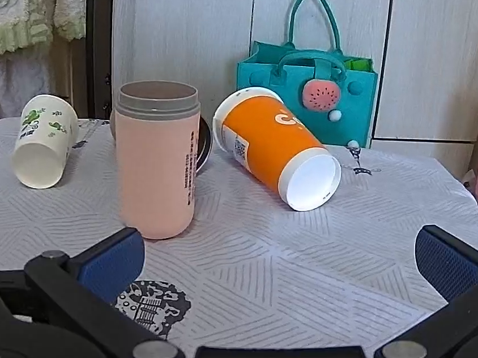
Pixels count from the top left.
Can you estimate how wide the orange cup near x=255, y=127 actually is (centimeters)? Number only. 6.8
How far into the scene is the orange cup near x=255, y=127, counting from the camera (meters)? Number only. 0.410
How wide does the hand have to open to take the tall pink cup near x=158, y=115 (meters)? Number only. 0.058
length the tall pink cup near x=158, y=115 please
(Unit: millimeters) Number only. 121
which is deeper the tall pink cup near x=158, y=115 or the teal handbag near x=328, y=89 teal handbag
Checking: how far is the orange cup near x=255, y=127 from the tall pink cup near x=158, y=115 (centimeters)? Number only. 15.2
